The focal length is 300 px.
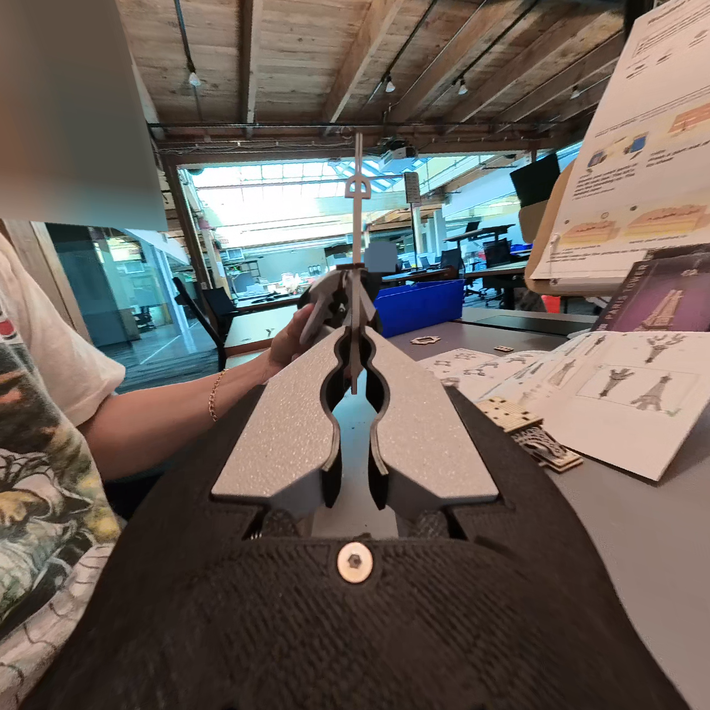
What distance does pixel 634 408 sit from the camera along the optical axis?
240 millimetres

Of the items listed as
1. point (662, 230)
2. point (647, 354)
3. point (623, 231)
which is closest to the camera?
point (647, 354)

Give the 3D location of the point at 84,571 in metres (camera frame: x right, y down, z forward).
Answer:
(-0.176, 0.141, 0.194)

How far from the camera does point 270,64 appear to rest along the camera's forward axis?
3.536 meters

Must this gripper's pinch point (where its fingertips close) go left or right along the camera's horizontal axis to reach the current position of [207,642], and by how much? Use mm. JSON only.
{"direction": "left", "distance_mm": 20}

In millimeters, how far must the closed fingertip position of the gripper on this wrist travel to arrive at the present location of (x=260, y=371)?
218

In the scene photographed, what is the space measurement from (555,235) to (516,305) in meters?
2.462

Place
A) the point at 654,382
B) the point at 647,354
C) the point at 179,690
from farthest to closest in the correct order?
the point at 647,354 > the point at 654,382 > the point at 179,690

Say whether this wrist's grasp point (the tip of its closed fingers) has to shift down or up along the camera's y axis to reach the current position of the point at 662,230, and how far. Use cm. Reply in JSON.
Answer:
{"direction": "up", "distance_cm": 13.6}

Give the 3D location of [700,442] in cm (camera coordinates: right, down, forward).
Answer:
(26.4, 6.7, 22.7)

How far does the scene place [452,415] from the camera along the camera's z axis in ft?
0.274

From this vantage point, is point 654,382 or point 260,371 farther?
point 260,371

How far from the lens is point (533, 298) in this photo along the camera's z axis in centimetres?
268.3

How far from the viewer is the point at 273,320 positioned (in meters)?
1.322

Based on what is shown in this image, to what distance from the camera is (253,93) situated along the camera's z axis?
3.553m

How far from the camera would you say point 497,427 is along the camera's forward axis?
0.080m

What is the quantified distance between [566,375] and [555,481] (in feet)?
0.436

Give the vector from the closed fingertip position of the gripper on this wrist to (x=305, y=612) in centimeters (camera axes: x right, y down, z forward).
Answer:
(-0.7, 5.3, -10.8)

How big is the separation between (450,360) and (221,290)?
3583 mm

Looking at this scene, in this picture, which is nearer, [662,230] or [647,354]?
[647,354]

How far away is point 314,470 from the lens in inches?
2.70

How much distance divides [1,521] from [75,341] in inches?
7.68

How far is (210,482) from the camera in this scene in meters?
0.066

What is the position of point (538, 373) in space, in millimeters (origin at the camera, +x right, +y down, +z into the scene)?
(197, 20, 319)

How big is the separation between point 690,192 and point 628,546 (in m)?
0.425

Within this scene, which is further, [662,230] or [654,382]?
[662,230]

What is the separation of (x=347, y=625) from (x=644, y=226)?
540 mm
